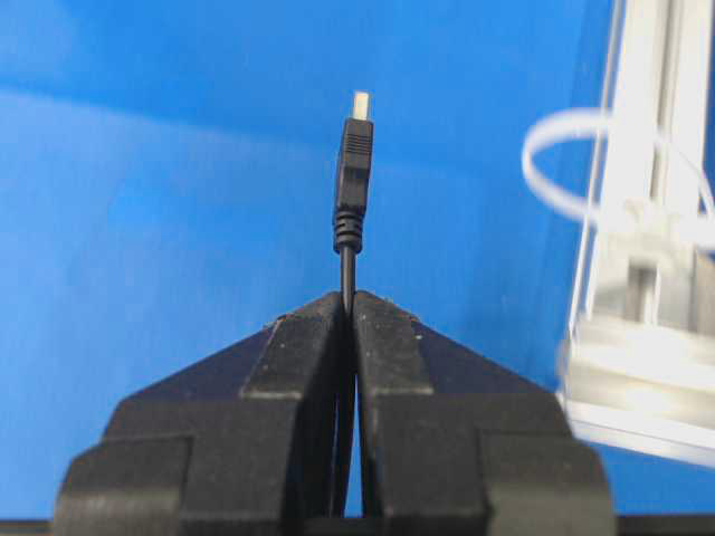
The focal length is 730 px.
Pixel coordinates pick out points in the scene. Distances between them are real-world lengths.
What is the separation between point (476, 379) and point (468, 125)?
0.19 metres

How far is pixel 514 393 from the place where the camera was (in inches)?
3.24

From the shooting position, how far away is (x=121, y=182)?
0.27 meters

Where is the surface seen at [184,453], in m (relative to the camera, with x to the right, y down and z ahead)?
(-0.016, 0.017, 0.070)

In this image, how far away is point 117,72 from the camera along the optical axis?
289 mm

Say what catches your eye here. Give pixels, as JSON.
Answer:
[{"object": "thin black wire", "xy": [354, 180]}]

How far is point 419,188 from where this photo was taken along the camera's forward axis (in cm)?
25.8

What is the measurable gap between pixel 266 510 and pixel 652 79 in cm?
22.5

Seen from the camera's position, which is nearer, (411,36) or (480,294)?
(480,294)

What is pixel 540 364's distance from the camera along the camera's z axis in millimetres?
230

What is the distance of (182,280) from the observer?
0.817 ft

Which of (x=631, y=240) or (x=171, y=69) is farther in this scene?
(x=171, y=69)

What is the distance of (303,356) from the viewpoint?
4.04 inches

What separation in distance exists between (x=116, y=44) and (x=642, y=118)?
204 mm

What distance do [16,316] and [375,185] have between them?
132 millimetres

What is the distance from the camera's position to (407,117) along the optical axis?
0.27 m

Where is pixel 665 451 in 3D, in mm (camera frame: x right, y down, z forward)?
(84, 47, 196)

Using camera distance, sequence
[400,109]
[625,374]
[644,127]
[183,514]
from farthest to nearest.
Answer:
1. [400,109]
2. [644,127]
3. [625,374]
4. [183,514]
